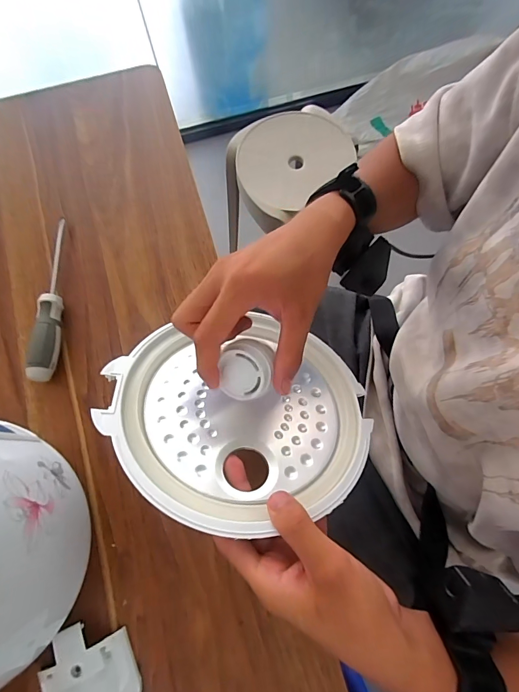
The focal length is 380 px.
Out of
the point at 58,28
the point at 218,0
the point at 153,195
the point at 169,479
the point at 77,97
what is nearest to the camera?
the point at 169,479

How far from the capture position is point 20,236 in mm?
440

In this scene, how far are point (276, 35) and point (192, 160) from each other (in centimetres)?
44.2

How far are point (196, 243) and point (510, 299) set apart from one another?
306 mm

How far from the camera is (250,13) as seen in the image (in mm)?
1076

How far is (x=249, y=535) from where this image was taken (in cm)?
23.5

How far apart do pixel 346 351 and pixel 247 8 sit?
42.72 inches

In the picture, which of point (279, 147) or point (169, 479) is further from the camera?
point (279, 147)

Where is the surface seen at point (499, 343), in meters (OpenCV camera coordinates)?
(0.173, -0.001, 0.270)

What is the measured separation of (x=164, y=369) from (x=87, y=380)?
0.358 feet

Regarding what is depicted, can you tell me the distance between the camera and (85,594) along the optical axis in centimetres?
31.7

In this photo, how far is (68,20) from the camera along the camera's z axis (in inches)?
49.43

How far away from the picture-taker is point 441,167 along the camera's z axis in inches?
13.35

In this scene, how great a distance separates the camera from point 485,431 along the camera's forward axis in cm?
29.1

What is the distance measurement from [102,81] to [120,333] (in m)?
0.36

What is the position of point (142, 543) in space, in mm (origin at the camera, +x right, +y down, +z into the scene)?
(-106, 179, 337)

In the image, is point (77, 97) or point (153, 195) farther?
point (77, 97)

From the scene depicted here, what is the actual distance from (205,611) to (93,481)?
0.505 feet

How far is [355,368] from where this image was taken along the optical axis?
48.9cm

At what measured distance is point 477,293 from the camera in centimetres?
29.3

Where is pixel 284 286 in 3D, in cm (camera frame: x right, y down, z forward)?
(1.7, -3.9, 25.7)

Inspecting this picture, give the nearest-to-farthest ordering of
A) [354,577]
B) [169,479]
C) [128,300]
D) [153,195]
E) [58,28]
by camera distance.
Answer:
1. [354,577]
2. [169,479]
3. [128,300]
4. [153,195]
5. [58,28]

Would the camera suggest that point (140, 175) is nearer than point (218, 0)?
Yes
